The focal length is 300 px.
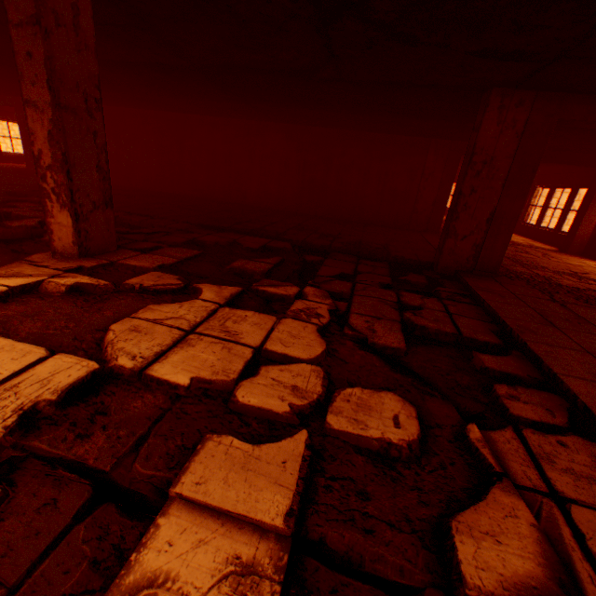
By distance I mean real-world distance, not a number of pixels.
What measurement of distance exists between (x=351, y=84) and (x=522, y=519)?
5688mm

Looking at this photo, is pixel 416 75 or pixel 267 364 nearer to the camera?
pixel 267 364

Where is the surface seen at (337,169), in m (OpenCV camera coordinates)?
(1.28, -4.18, 9.65)

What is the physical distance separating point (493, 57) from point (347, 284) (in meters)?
2.97

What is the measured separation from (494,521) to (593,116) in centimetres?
552

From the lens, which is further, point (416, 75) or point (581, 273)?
point (581, 273)

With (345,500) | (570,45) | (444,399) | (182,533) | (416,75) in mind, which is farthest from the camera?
(416,75)

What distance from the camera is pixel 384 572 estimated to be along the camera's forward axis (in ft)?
3.64

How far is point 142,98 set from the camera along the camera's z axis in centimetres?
831

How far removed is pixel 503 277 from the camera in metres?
5.12

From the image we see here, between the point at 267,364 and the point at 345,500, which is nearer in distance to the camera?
the point at 345,500

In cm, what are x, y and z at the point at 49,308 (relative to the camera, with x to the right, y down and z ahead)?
(-210, 9, 252)

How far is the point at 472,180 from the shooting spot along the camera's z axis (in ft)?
15.3

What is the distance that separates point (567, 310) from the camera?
3820mm

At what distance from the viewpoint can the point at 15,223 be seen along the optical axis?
15.3 ft

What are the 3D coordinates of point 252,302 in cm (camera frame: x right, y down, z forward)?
(-48, 4, 316)

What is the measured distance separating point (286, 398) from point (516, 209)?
4.94 meters

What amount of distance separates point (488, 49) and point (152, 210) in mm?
6742

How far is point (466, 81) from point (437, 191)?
5501 mm

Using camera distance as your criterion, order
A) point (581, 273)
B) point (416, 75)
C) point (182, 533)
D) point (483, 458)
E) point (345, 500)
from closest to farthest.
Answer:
point (182, 533), point (345, 500), point (483, 458), point (416, 75), point (581, 273)

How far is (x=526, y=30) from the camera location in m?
2.71

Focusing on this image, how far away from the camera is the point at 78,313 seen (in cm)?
250

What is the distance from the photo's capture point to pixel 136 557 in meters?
1.02
